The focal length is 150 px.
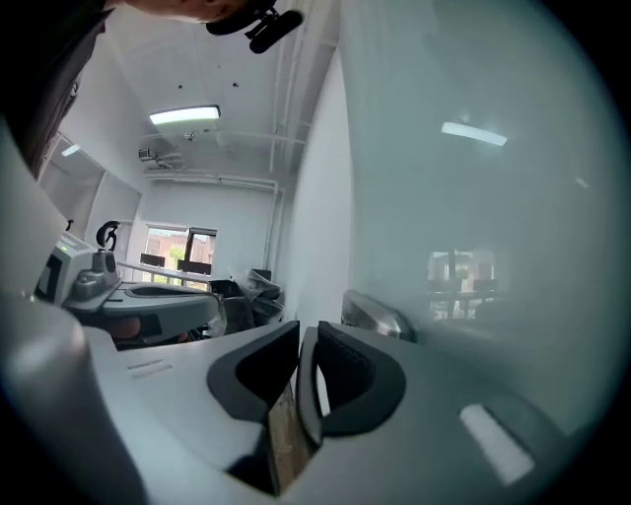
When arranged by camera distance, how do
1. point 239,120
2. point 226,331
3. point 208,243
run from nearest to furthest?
point 226,331 < point 239,120 < point 208,243

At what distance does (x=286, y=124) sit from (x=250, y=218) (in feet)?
6.893

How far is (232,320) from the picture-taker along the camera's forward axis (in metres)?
1.200

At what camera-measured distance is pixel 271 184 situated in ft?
10.735

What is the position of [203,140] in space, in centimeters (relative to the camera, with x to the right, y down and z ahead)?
(-253.6, -256.2, 251.0)

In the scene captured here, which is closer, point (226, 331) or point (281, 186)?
point (226, 331)

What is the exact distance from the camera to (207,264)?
2902mm

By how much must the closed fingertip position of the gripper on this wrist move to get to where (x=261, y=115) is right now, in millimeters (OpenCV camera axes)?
(-944, -2569, 2019)

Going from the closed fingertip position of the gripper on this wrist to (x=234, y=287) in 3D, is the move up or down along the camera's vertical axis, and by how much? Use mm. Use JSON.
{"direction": "down", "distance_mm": 298}

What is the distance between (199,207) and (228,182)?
0.911 m

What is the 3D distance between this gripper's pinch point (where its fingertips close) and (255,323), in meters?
1.433

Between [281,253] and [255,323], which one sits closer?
[255,323]

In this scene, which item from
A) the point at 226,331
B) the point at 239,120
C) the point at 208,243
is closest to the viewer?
the point at 226,331

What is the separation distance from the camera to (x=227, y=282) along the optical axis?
1.305 meters

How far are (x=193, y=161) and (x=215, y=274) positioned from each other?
2.866m

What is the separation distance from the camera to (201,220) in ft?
9.766

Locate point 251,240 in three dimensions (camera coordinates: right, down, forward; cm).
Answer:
(-138.6, -24.1, 324.2)

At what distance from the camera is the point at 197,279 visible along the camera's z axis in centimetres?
267.1

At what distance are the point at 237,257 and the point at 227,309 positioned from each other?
215.1 centimetres

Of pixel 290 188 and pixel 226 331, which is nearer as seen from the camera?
pixel 226 331

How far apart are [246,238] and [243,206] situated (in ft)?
2.548

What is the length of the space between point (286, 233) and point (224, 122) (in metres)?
2.750

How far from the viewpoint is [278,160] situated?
128.02 inches

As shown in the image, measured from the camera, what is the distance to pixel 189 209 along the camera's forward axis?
9.527 feet

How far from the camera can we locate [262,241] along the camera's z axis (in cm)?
330.3

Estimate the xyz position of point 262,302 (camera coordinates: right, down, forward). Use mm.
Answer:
(-444, 457, 1243)
